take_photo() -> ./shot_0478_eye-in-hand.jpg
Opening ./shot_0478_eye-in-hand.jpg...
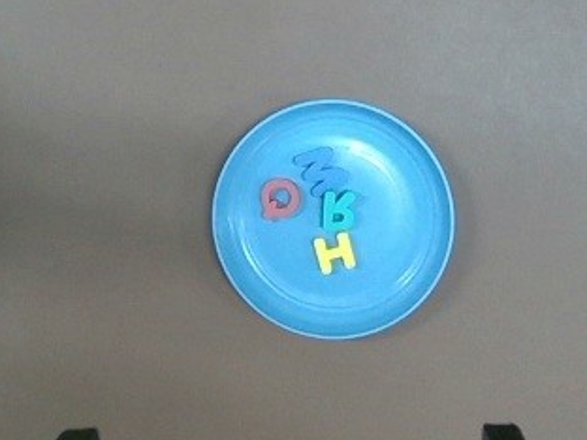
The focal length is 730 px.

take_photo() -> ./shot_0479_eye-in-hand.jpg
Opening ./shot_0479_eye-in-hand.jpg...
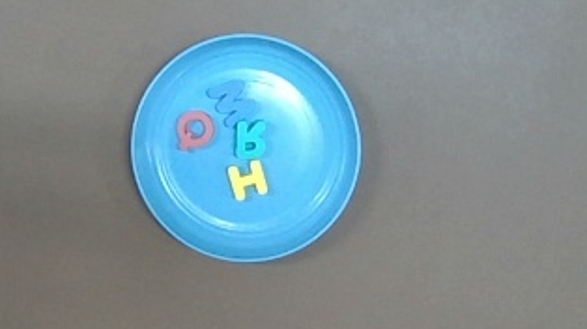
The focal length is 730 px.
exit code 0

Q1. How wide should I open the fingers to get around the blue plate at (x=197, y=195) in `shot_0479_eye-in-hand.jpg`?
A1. 19.9 cm

